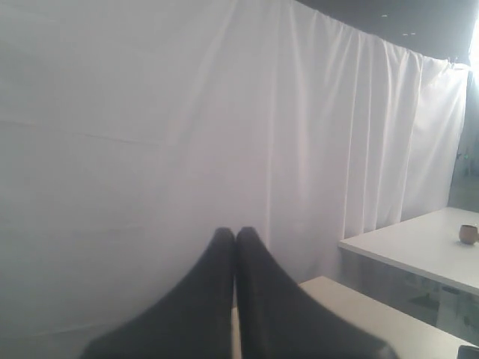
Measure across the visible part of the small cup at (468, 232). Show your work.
Actual span ≈ 8.7 cm
Opposite edges: (468, 224), (468, 244)
Span in pixels = 244 - 224 = 20 px
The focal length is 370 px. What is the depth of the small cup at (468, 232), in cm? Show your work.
Depth = focal length × actual span / span in pixels = 370 × 8.7 / 20 = 160.9 cm
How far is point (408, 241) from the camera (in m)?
1.58
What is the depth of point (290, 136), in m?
1.26
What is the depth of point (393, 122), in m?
1.68
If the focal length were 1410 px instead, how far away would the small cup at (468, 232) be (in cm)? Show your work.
Depth = focal length × actual span / span in pixels = 1410 × 8.7 / 20 = 613.3 cm
